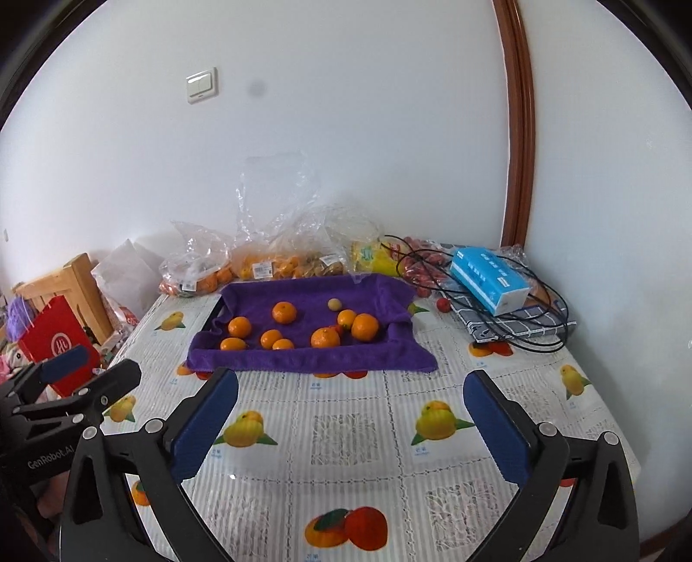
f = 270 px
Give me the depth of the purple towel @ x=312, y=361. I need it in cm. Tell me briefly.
36.4 cm or so.

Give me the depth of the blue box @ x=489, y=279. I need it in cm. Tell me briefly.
42.5 cm or so.

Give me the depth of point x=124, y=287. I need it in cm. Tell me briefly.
54.1 cm or so.

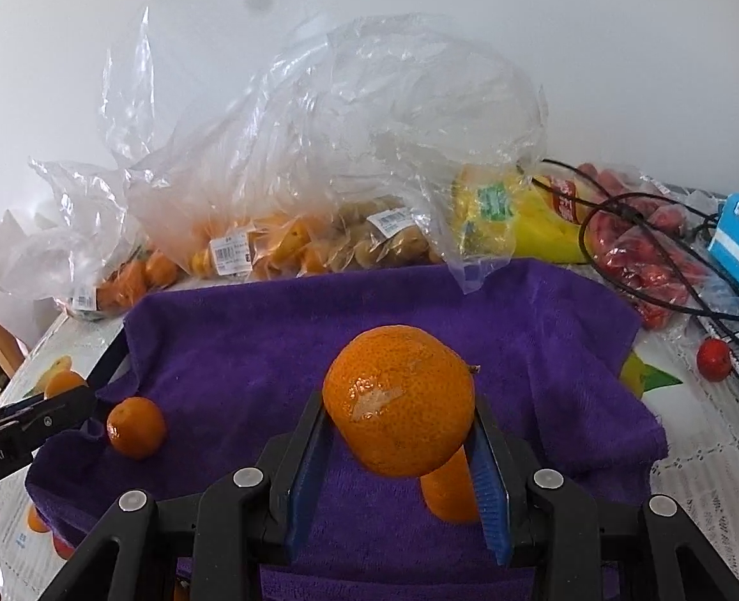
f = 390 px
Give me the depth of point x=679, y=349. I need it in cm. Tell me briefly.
19.5 cm or so.

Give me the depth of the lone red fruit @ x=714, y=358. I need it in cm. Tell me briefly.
16.5 cm or so.

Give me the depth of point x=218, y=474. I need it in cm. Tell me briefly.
19.5 cm or so.

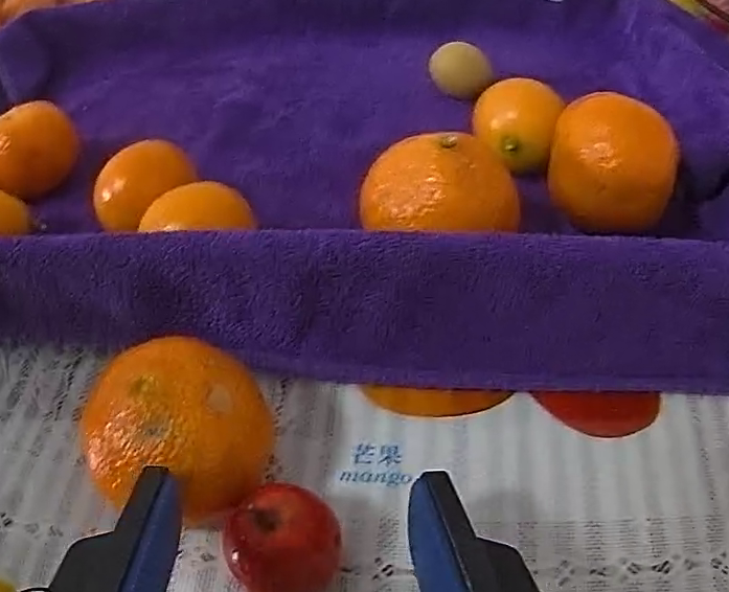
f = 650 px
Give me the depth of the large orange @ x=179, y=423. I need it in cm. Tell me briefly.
12.1 cm or so.

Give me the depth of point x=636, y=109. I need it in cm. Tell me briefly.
17.3 cm or so.

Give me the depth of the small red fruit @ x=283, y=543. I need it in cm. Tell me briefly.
11.5 cm or so.

